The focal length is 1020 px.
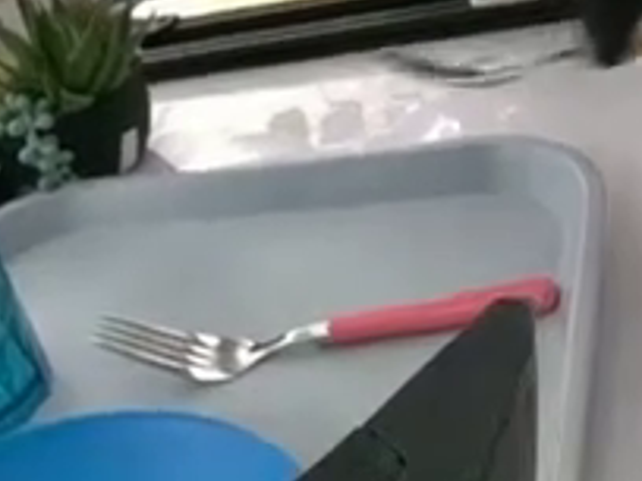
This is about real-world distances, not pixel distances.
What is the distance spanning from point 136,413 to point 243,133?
0.23 metres

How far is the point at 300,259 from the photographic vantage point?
49.8cm

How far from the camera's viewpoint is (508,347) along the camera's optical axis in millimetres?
91

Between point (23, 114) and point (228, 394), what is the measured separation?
208 mm

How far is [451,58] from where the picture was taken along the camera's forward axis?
638 millimetres

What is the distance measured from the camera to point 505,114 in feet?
1.84

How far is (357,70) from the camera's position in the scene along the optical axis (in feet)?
2.15

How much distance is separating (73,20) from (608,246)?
30.9 centimetres

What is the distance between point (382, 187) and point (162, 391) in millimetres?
140

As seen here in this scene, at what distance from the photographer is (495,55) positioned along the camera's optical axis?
0.62 metres

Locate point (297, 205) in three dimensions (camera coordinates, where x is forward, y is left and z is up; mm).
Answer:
(524, 10, 18)

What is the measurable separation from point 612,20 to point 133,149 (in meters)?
0.30

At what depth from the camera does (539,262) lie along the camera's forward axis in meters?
0.44

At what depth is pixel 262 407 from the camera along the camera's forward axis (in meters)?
0.43

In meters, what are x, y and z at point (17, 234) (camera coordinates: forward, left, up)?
(0.570, 0.153, 0.005)

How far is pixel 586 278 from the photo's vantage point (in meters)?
0.39

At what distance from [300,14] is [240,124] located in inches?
4.73

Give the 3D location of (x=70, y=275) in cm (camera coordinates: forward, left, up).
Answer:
(54.4, 12.1, -1.6)
